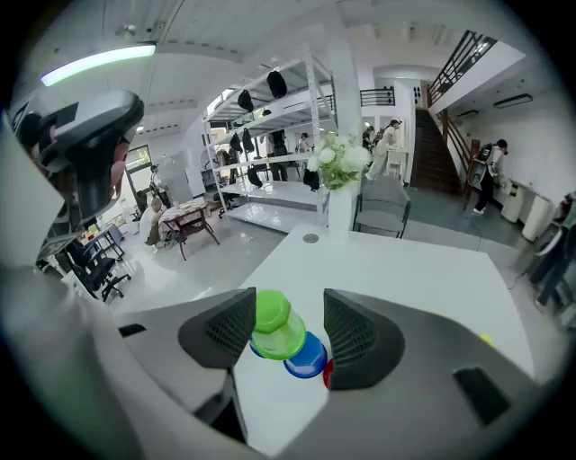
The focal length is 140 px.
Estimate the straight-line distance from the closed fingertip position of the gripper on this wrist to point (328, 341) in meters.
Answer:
0.20

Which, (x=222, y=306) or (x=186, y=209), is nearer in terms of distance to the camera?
(x=222, y=306)

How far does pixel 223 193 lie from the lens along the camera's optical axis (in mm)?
2507

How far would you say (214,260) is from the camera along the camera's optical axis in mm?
1620

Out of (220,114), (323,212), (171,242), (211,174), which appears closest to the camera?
(323,212)

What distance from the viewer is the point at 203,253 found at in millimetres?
1754

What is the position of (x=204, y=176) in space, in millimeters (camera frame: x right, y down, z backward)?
(-3180, -1820, -4361)

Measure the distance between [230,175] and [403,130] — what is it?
4.03 m

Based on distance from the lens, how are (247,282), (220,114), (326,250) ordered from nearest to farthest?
(247,282)
(326,250)
(220,114)

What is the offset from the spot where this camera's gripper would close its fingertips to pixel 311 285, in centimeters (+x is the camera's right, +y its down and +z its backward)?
(5.7, 9.3, -20.8)

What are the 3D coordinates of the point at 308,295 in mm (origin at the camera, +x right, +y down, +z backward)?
(39, 160, -292)

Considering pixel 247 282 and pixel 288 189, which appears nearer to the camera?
pixel 247 282

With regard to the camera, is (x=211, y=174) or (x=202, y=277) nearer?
(x=202, y=277)

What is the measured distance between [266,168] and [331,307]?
392.8 cm

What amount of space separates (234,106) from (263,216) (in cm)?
168.3

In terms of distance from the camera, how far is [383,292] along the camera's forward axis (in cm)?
26.0

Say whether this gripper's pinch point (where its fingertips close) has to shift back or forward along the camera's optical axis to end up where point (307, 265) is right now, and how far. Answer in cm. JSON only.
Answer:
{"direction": "forward", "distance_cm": 26.8}

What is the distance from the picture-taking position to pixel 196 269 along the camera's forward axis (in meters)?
1.49

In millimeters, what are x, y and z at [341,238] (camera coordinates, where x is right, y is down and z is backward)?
(174, 44, -452)

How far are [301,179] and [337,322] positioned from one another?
161.13 inches

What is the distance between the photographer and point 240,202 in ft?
9.73

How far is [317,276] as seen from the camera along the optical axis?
336 mm

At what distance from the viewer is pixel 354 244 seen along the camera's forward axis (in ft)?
1.39

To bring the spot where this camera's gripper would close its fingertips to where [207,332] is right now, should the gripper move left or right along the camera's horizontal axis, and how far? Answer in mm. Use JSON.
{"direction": "left", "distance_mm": 31}

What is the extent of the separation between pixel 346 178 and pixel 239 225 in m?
2.35

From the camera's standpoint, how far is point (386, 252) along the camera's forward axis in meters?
0.37

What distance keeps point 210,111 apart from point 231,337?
655.7 cm
